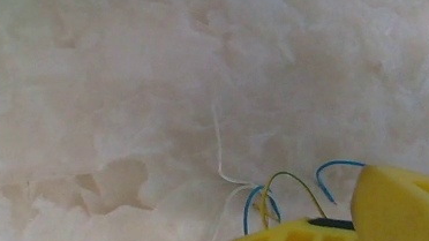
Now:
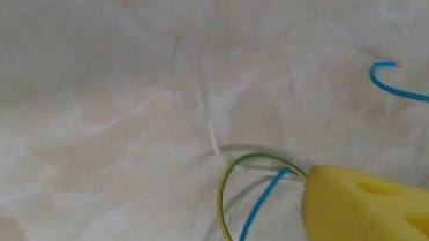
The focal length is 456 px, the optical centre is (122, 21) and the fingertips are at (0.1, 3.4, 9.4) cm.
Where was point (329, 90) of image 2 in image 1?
[312, 154]
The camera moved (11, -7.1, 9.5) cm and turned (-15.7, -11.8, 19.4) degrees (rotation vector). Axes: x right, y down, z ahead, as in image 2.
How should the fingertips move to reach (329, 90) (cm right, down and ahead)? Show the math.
Match in image 1: (312, 154)
Lens distortion: small
With the camera's turn undone = (312, 154) rotated by (15.7, 11.8, -19.4) degrees = (444, -58)
Parallax in y = -58 - 90 = -148 px
Pixels from centre = -58 - 21 = -79 px
Depth = (focal length * move down - pixels from centre * move ahead) / parallax = (456 * (-7.1) - (-79) * 9.5) / (-148) = (-3237.6 - (-750.5)) / (-148) = -2487.1 / (-148) = 16.8 cm
Right of the camera = (x - centre x) * depth / focal length = (329 - 122) * 16.8 / 456 = 7.6 cm
Down from the camera = (y - centre y) * depth / focal length = (90 - 21) * 16.8 / 456 = 2.5 cm
Offset = (right, down, depth) - fingertips = (7.6, 2.5, 16.8) - (0.1, 3.4, 9.4) = (7.5, -0.9, 7.4) cm
Between the fingers? no
